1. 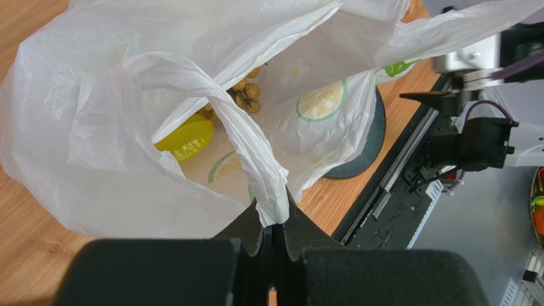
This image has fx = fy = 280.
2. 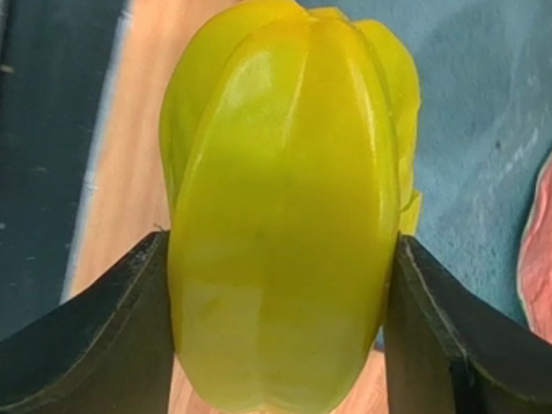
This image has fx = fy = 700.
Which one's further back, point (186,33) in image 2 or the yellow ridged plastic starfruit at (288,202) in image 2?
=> Point (186,33) in image 2
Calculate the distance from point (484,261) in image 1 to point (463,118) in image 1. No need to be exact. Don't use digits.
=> Thirty-four centimetres
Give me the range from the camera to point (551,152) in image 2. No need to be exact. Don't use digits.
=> Twenty-seven centimetres
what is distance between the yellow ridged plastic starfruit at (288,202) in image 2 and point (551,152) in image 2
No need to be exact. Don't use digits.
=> Eighteen centimetres
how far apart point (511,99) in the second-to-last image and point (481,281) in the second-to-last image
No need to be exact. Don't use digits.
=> Forty-eight centimetres
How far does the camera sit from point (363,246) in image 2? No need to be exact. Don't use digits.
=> Thirteen centimetres
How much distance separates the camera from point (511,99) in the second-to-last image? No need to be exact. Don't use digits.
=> Seventy-four centimetres
